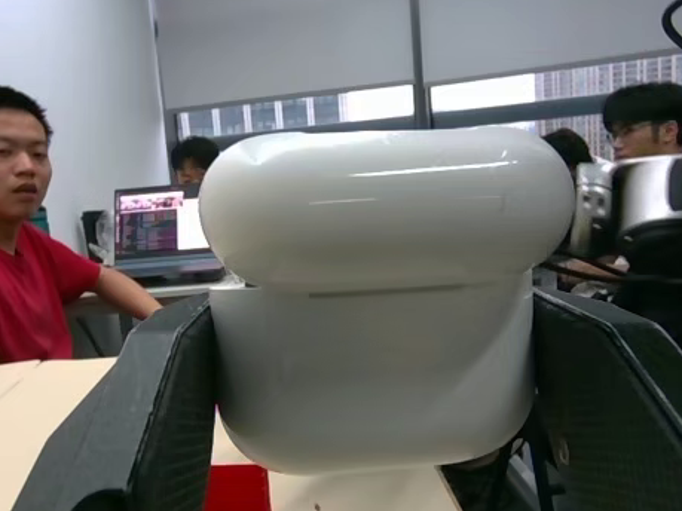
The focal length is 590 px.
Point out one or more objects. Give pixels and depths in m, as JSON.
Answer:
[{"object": "white case", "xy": [385, 293], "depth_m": 0.087}]

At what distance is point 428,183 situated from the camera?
0.263 feet

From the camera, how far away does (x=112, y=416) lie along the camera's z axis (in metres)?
0.064

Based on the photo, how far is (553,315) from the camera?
0.090 m

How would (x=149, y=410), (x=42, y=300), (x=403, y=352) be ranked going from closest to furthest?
(x=149, y=410) < (x=403, y=352) < (x=42, y=300)

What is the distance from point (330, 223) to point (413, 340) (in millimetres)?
23

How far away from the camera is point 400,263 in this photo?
0.268ft

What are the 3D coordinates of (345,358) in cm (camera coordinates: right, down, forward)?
(0.1, 1.6, 8.9)

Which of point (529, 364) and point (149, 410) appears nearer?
point (149, 410)

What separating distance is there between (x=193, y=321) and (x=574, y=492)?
0.060 m

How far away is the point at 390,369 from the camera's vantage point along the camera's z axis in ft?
0.290

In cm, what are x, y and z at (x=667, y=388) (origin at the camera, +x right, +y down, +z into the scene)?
(3.6, 1.5, 6.7)

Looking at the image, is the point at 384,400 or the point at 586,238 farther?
the point at 586,238

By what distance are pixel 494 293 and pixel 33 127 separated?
1.158 meters

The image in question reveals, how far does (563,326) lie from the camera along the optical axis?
87 millimetres

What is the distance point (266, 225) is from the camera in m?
0.079

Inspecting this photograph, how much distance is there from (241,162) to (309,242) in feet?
0.048

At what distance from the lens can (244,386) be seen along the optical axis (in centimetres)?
9.1
